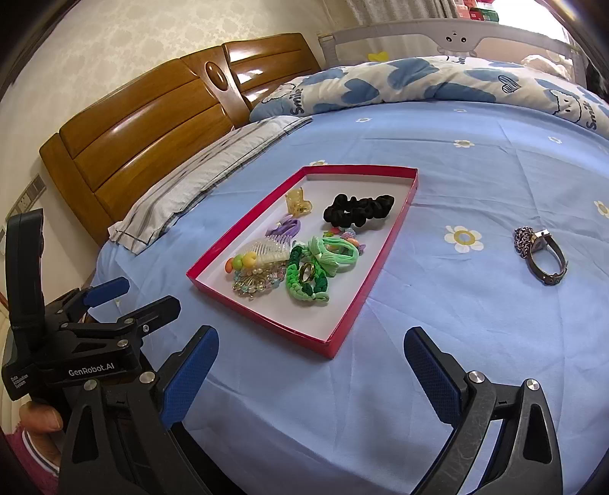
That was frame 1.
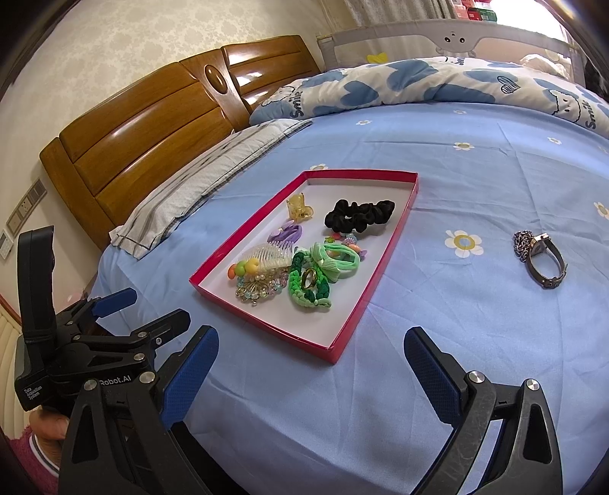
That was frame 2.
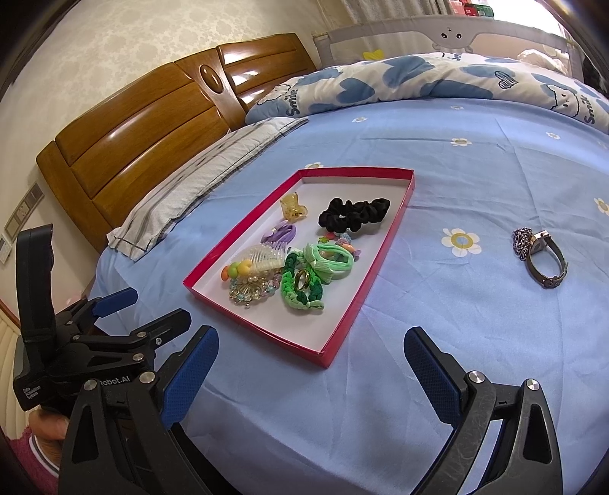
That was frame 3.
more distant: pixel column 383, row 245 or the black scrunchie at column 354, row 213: the black scrunchie at column 354, row 213
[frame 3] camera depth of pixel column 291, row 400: 16.0 cm
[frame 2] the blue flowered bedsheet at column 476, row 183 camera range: 28.4 cm
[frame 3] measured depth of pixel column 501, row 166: 27.5 cm
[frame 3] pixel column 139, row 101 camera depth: 61.6 cm
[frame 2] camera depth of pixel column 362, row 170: 36.1 cm
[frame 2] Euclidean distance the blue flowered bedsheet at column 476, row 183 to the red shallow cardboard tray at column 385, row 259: 23.2 cm
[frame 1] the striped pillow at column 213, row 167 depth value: 59.7 cm
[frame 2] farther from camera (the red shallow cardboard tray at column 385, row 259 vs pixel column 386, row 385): the red shallow cardboard tray at column 385, row 259
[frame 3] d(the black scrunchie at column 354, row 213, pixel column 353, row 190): 10.8 cm
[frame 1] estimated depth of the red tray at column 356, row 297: 18.2 cm
